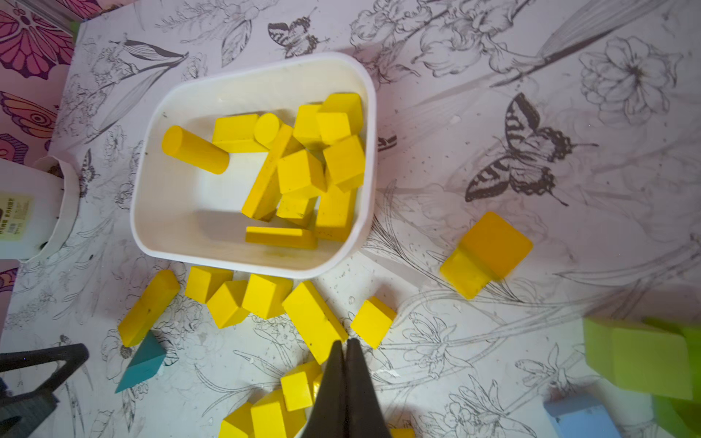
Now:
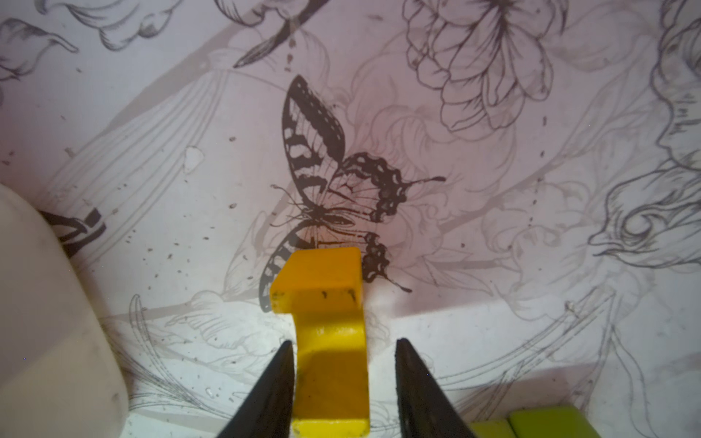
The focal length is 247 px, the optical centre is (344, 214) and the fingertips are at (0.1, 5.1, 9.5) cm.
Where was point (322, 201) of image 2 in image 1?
[519, 147]
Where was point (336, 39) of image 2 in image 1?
[544, 81]
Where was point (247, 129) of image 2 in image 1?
[488, 111]
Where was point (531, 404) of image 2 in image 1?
[664, 314]
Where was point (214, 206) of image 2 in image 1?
[457, 142]
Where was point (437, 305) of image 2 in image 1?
[586, 217]
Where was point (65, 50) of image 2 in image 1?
[415, 75]
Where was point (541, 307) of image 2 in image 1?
[670, 233]
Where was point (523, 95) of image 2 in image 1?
[650, 111]
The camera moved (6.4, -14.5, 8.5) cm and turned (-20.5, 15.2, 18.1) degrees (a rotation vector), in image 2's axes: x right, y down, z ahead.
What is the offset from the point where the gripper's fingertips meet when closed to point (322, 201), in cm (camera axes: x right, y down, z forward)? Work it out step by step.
Same point in image 1: (519, 147)
Lens distortion: small
Without the rotation = (519, 147) rotated by (20.5, -15.2, -18.1) degrees = (416, 7)
Shift in y = 7 − 201 = -194 px
Pixels from centre = 7 − 214 = -207 px
Depth = (focal length × move down − pixels from centre × move ahead) / shift = (247 × (-14.5) − (-207) × 8.5) / (-194) = (-3581.5 − (-1759.5)) / (-194) = -1822 / (-194) = 9.4 cm
Right of the camera = (x − centre x) × depth / focal length = (322 − 344) × 9.4 / 247 = -0.8 cm
Down from the camera = (y − centre y) × depth / focal length = (201 − 214) × 9.4 / 247 = -0.5 cm
From the fingertips = (right, down, depth) − fingertips = (-0.8, -0.5, 9.4) − (0.1, 5.1, 9.5) = (-0.9, -5.6, -0.1) cm
Would the fingertips close on that exact spot? no
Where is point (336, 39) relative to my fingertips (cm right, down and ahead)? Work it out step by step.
Same point in image 1: (544, 81)
Lens distortion: small, but non-square pixels can throw off triangulation
Depth ≈ 8.5 cm
Right of the camera ≈ -0.2 cm
Down from the camera ≈ -5.7 cm
From the fingertips = (right, down, depth) − fingertips = (-0.2, -5.7, 8.5) − (0.1, 5.1, 9.5) = (-0.3, -10.8, -1.0) cm
Would the fingertips close on that exact spot? no
